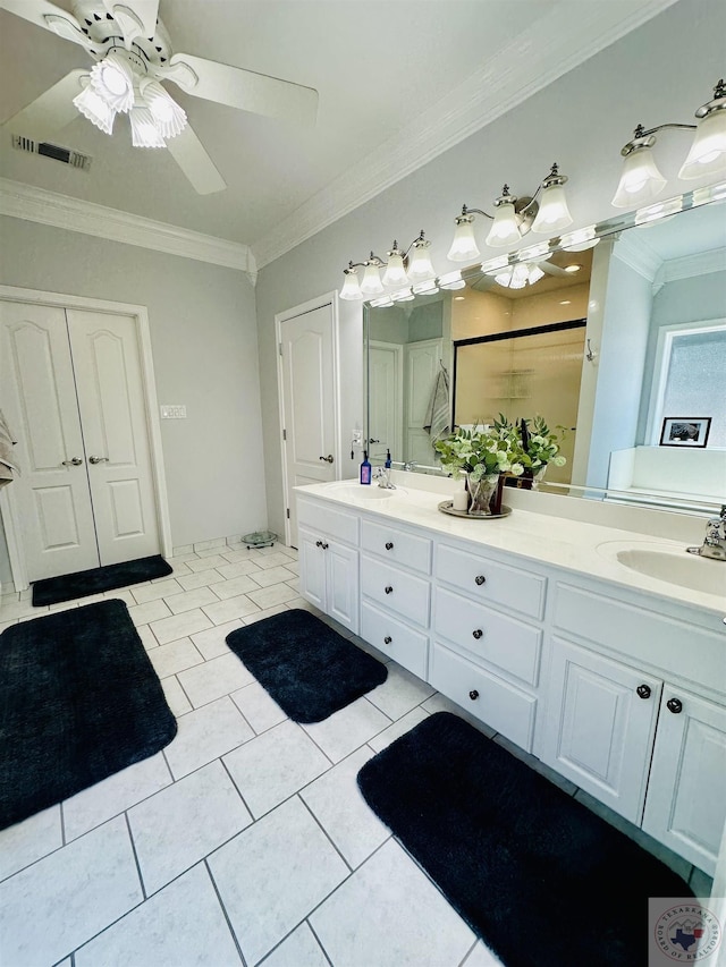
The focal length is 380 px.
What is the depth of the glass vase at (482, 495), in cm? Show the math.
Edge pixels: (482, 475), (482, 516)
Physical size ≈ 18.6 cm
Apparent size = 516 − 475 = 41 px
Distance = focal length × physical size / apparent size = 380 × 18.6 / 41 = 172.4 cm
